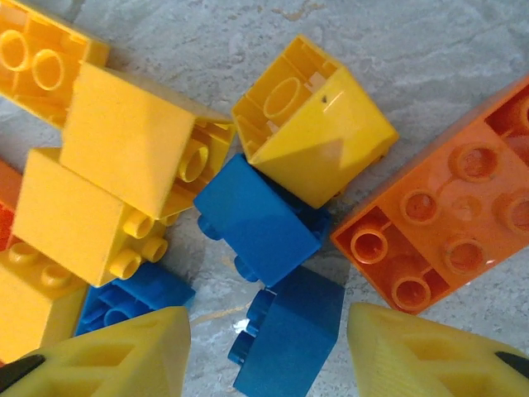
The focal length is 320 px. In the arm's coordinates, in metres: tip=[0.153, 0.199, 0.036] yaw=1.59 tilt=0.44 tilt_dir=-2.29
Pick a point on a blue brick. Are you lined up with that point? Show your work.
Blue brick: at (289, 339)
Where the gripper would land: (269, 321)
Error right in the picture ≈ 0.007 m
Error up in the picture ≈ -0.003 m
Picture right, in the arm's axes = (cos(yaw), sin(yaw)) = (cos(1.59), sin(1.59)) = (-0.019, 1.000)
Picture up, in the arm's axes = (-sin(yaw), cos(yaw)) = (-1.000, -0.019)
Move = error right × picture right + error up × picture up = 0.007 × (-0.019, 1.000) + (-0.003) × (-1.000, -0.019) = (0.003, 0.007) m
New position = tip + move = (0.153, 0.199) + (0.003, 0.007) = (0.156, 0.206) m
Distance to move = √(0.003² + 0.007²) = 0.008 m
Lined up (within 0.02 m)? 0.008 < 0.02, so yes
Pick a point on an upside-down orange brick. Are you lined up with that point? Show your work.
Upside-down orange brick: at (446, 215)
Where the gripper would land: (269, 321)
Error right in the picture ≈ 0.046 m
Error up in the picture ≈ 0.031 m
Picture right, in the arm's axes = (cos(yaw), sin(yaw)) = (cos(1.59), sin(1.59)) = (-0.019, 1.000)
Picture up, in the arm's axes = (-sin(yaw), cos(yaw)) = (-1.000, -0.019)
Move = error right × picture right + error up × picture up = 0.046 × (-0.019, 1.000) + 0.031 × (-1.000, -0.019) = (-0.032, 0.045) m
New position = tip + move = (0.153, 0.199) + (-0.032, 0.045) = (0.121, 0.244) m
Distance to move = √((-0.032)² + 0.045²) = 0.055 m
Lined up (within 0.02 m)? 0.055 ≥ 0.02, so no
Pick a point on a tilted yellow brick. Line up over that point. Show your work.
Tilted yellow brick: at (318, 132)
Where the gripper would land: (269, 321)
Error right in the picture ≈ 0.015 m
Error up in the picture ≈ 0.053 m
Picture right, in the arm's axes = (cos(yaw), sin(yaw)) = (cos(1.59), sin(1.59)) = (-0.019, 1.000)
Picture up, in the arm's axes = (-sin(yaw), cos(yaw)) = (-1.000, -0.019)
Move = error right × picture right + error up × picture up = 0.015 × (-0.019, 1.000) + 0.053 × (-1.000, -0.019) = (-0.053, 0.014) m
New position = tip + move = (0.153, 0.199) + (-0.053, 0.014) = (0.100, 0.213) m
Distance to move = √((-0.053)² + 0.014²) = 0.055 m
Lined up before moving (within 0.02 m)? 0.055 ≥ 0.02, so no
